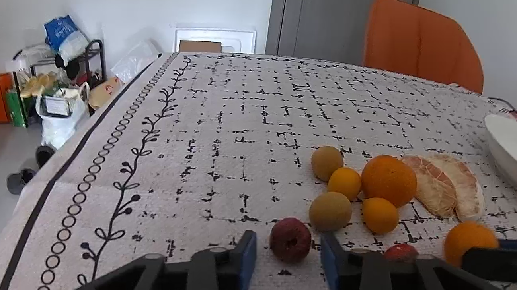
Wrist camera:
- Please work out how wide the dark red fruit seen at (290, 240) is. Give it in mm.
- about 25 mm
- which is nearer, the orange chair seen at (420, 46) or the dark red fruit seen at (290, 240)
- the dark red fruit
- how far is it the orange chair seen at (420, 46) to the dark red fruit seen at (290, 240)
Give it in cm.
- about 85.3 cm
